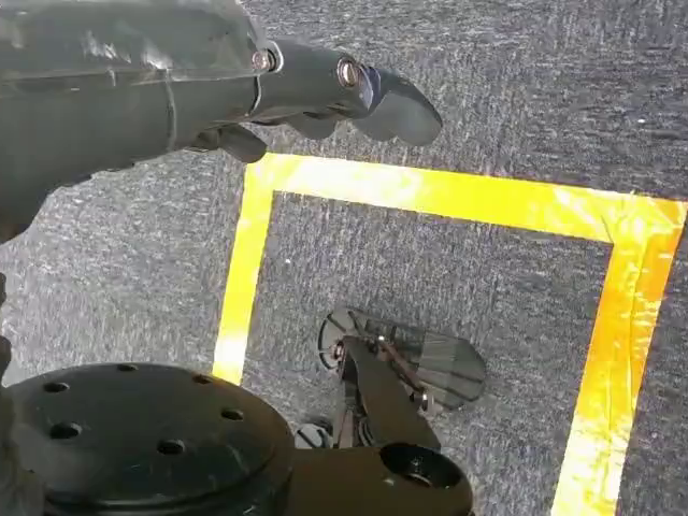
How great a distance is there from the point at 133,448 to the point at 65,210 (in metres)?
1.186

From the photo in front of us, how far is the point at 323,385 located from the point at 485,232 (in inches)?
14.89

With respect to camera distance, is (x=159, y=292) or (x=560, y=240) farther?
(x=159, y=292)

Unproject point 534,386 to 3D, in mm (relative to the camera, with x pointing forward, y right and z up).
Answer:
(682, 273, -185)

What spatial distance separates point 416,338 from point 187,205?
551 millimetres

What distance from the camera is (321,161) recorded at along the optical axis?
2.766 feet

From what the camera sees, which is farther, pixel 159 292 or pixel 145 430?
pixel 159 292

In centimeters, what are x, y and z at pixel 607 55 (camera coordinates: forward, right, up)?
(66.5, 36.5, 28.2)

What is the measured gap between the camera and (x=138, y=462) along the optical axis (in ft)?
0.439

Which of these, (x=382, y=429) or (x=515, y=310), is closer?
(x=382, y=429)

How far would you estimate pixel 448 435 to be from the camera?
2.383 ft

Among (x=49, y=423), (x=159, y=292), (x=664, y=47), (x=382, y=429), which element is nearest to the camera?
(x=49, y=423)

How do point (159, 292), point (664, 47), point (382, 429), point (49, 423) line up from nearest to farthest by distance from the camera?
point (49, 423) < point (382, 429) < point (664, 47) < point (159, 292)

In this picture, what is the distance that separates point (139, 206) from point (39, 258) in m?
0.378

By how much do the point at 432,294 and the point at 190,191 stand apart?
1.795ft

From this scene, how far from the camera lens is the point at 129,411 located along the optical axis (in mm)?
157

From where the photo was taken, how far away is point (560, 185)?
0.682 metres

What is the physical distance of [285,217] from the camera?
87.0cm

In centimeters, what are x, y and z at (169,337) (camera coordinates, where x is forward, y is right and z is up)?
(96.8, -37.1, -16.8)

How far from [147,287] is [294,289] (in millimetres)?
367

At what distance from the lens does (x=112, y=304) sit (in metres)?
1.040

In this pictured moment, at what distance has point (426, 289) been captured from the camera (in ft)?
2.466

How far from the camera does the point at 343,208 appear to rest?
0.820 meters
